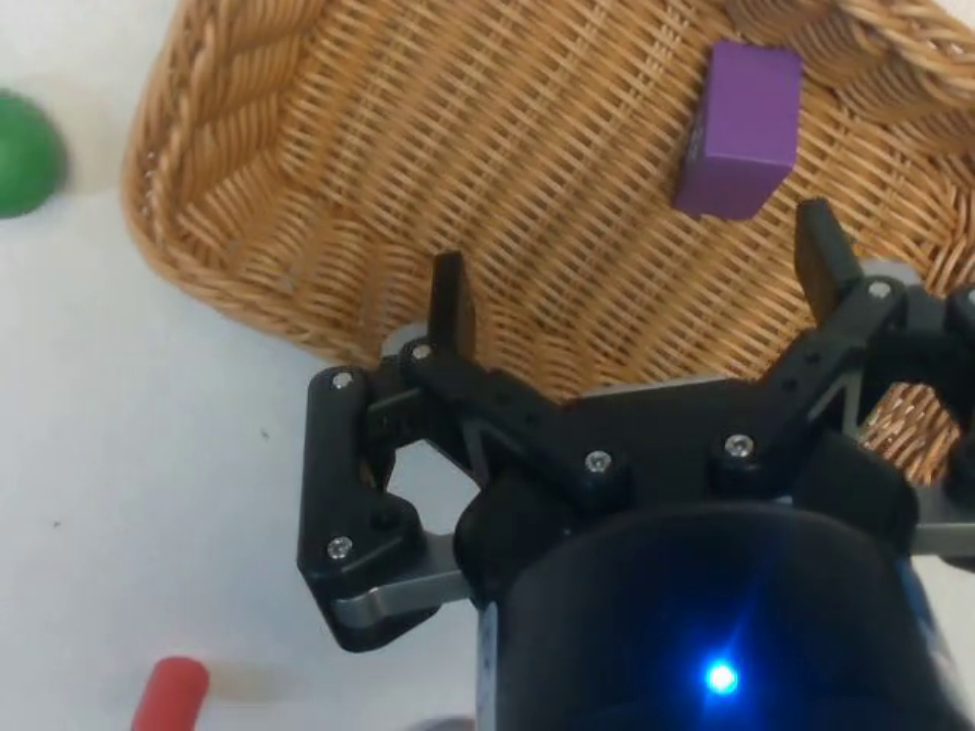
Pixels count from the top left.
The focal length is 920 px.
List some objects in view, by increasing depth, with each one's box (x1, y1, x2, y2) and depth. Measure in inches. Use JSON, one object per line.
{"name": "purple block", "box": [675, 41, 801, 219], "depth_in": 12.0}
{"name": "green ball", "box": [0, 90, 66, 218], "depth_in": 12.5}
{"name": "wicker basket", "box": [123, 0, 975, 397], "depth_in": 13.3}
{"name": "red cylinder", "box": [131, 658, 209, 731], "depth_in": 18.2}

